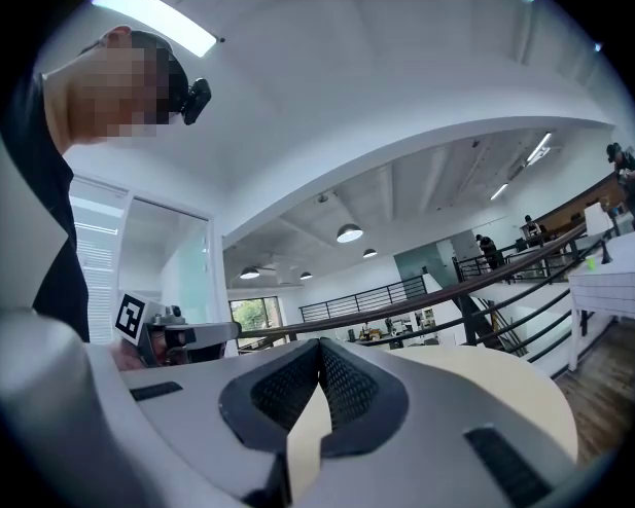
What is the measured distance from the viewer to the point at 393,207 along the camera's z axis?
4.970 meters

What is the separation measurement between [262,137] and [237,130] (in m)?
0.382

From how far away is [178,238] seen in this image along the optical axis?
1268 mm

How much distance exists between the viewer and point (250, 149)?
184.2 cm

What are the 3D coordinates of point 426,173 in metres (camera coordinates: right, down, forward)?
(2.941, -2.219, 3.418)

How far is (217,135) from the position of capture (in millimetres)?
1603

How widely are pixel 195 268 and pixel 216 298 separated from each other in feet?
1.238

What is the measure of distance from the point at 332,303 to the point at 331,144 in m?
6.179

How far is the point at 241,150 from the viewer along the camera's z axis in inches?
74.25

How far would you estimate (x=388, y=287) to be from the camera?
228.38 inches

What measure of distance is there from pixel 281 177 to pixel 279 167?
169 mm

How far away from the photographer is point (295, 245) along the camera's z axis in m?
5.656

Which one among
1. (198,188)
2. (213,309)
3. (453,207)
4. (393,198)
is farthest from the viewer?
(453,207)

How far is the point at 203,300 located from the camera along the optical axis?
1305mm

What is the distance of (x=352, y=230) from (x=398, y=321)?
251.06 inches

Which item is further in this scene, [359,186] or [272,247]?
[272,247]

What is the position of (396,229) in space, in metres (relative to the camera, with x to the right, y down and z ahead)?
(3.244, -1.007, 5.904)

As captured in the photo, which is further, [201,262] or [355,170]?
[201,262]

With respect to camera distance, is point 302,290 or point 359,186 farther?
point 302,290

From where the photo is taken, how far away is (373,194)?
4125mm

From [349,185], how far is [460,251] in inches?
217.53

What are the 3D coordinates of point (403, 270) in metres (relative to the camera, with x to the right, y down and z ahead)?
(3.557, 0.690, 5.852)

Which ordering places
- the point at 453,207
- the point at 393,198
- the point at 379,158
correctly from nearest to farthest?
the point at 379,158 → the point at 393,198 → the point at 453,207
